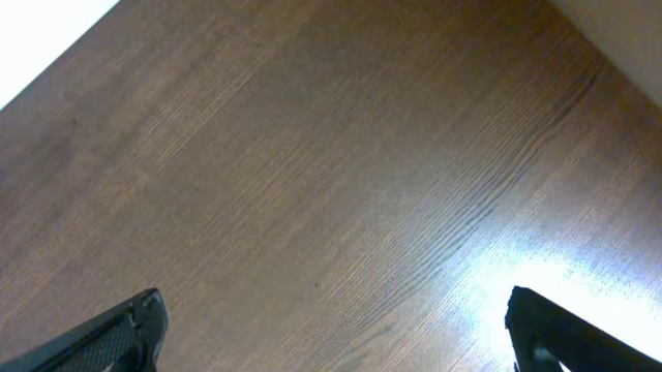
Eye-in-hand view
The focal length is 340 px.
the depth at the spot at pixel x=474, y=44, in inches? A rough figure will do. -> Depth: 14 in.
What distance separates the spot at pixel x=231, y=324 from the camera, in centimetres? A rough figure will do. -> It's 32 cm away.
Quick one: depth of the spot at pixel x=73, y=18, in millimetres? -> Approximately 303 mm.
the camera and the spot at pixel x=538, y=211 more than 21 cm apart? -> yes
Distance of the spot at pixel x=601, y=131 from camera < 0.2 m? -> no
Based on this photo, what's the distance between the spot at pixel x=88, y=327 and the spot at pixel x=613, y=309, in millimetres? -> The distance is about 461 mm.
